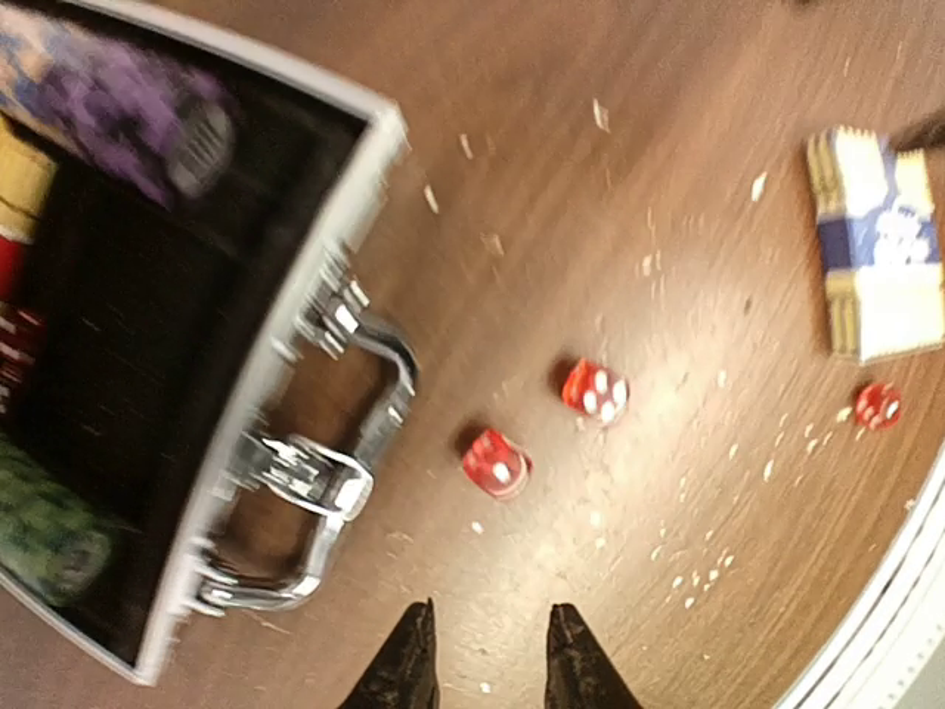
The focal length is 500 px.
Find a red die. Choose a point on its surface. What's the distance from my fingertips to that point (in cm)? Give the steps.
Where the fingertips would meet: pixel (489, 626), depth ≈ 9.3 cm
Red die: pixel (496, 464), depth ≈ 14.6 cm
Ahead = object depth - fingertip depth = 14.6 - 9.3 = 5.3 cm
Right of the fingertips ≈ 0.3 cm
Down from the fingertips ≈ -2.5 cm
Straight-line distance = √(ahead² + right² + down²) = √(5.3² + 0.3² + (-2.5)²) = 5.9 cm
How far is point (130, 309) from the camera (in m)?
0.139
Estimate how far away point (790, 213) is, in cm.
16.6
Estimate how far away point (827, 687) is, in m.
0.193
